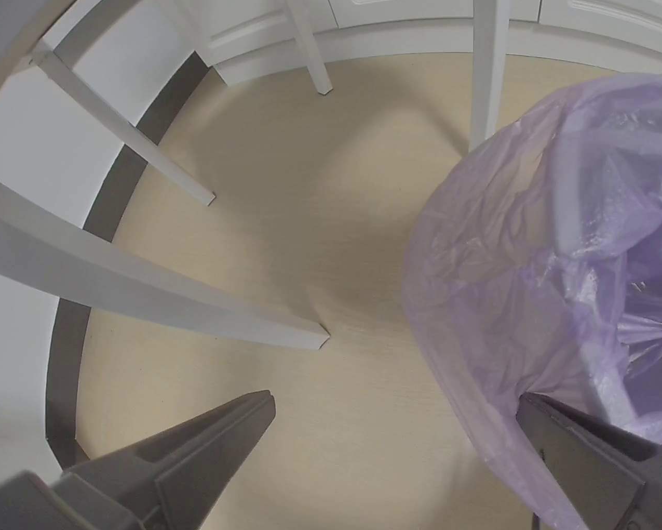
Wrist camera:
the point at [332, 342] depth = 334 mm
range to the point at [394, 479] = 250 mm
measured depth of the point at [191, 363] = 418 mm
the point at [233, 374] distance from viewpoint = 377 mm
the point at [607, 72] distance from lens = 287 mm
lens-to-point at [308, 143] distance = 478 mm
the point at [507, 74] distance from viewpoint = 373 mm
